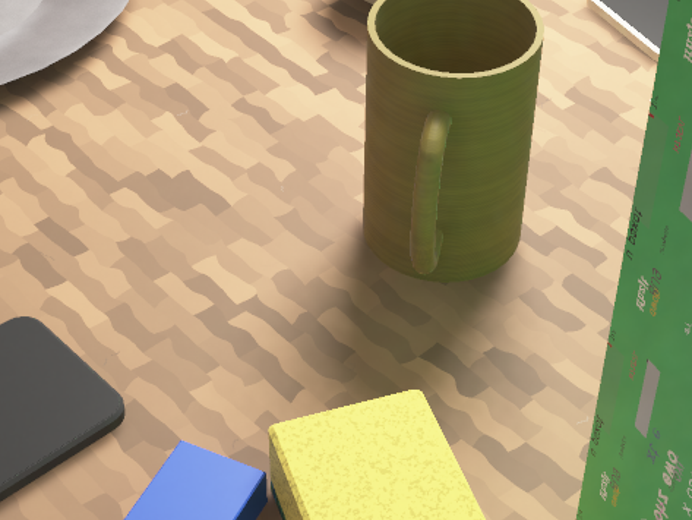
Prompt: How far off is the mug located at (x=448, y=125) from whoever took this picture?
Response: 625 mm

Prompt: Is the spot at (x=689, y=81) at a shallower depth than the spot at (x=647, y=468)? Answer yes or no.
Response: yes

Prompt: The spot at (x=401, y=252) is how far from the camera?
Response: 691 mm

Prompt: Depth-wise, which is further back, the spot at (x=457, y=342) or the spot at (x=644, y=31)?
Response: the spot at (x=644, y=31)

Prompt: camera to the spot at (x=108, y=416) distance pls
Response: 627 mm

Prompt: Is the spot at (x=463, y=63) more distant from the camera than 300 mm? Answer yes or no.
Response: yes

